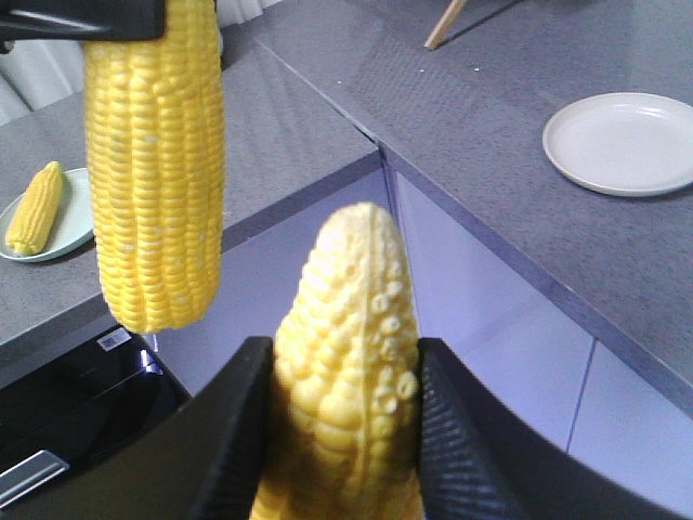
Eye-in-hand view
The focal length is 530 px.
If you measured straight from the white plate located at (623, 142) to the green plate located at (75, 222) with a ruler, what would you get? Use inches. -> Roughly 31.0 inches.
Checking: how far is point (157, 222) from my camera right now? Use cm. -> Roughly 20.3 centimetres.
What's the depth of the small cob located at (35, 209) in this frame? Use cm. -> Roughly 80.0 centimetres.
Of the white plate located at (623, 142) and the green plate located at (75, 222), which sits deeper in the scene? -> The green plate.
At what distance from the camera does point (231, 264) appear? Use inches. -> Roughly 29.6 inches.
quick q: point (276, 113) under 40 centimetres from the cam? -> No.
